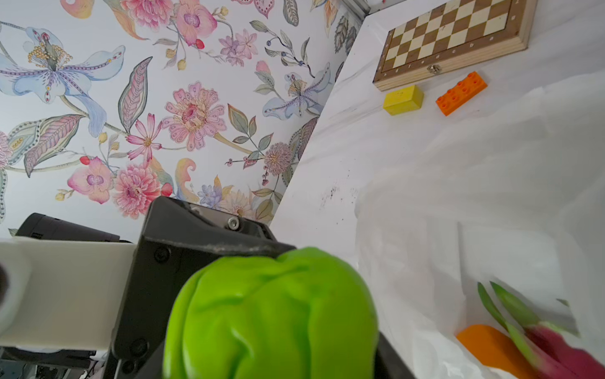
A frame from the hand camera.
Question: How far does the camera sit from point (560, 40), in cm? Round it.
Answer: 40

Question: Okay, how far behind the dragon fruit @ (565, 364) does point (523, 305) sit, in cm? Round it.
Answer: 8

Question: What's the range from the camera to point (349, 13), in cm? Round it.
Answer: 82

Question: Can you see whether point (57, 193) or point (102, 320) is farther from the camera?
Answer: point (57, 193)

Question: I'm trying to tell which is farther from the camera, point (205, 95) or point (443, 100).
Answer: point (205, 95)

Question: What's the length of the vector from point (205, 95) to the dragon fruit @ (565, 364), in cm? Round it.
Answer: 70

